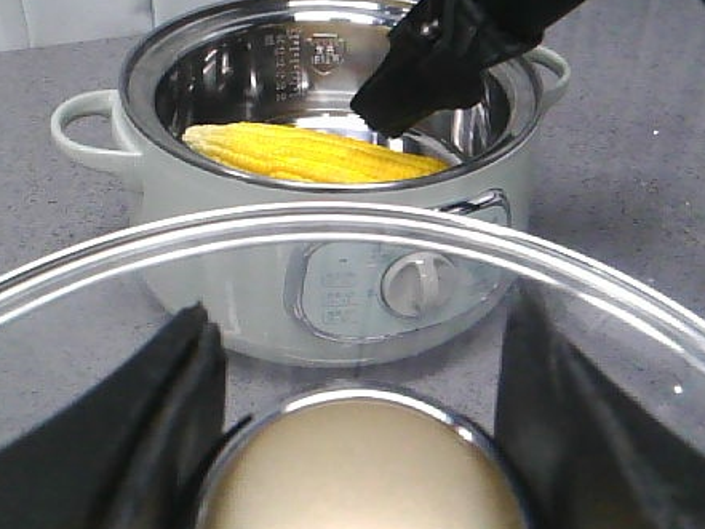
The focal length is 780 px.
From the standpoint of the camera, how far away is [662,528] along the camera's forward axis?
73 millimetres

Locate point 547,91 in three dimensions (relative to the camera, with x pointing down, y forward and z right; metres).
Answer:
(-0.102, 0.455, 0.116)

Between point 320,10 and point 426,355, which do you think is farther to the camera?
point 320,10

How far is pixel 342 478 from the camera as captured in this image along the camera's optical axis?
3.84 inches

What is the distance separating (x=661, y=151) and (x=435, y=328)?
33.6 centimetres

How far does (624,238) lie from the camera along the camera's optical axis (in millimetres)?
547

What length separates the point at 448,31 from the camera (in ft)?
1.152

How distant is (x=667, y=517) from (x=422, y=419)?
0.117 ft

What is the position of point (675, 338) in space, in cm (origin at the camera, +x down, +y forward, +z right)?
(1.6, 17.5, 7.2)

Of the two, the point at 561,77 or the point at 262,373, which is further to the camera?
the point at 561,77

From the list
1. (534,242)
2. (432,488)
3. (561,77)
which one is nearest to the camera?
(432,488)

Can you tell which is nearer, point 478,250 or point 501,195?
point 478,250

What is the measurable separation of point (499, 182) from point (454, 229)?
0.194 m

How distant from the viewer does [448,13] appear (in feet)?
1.147

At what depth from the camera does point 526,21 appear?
0.358 meters

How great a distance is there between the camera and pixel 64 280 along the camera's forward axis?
173mm

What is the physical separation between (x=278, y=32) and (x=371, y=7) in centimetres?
6.5

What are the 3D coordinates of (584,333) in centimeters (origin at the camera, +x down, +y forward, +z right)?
(3.8, 43.2, 12.7)

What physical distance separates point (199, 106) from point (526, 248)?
34.9 centimetres

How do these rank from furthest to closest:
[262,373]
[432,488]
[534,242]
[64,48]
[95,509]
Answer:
[64,48], [262,373], [534,242], [432,488], [95,509]

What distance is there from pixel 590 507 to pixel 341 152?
1.254 feet

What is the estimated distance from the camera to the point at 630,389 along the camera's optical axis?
17.42 inches

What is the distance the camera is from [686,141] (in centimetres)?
65.4
